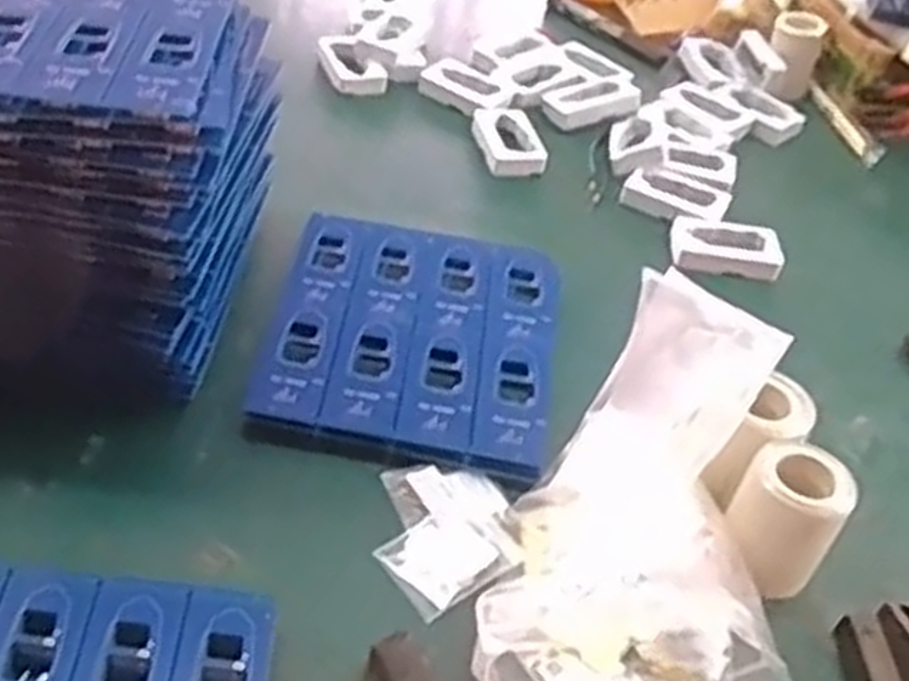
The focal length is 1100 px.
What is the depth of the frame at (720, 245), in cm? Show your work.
Endpoints: (668, 243), (784, 256)
True size ≈ 8.1 cm
Apparent size = √((784 − 668)² + (256 − 243)²) = 117 px
Depth = focal length × true size / apparent size = 1100 × 8.1 / 117 = 76.2 cm
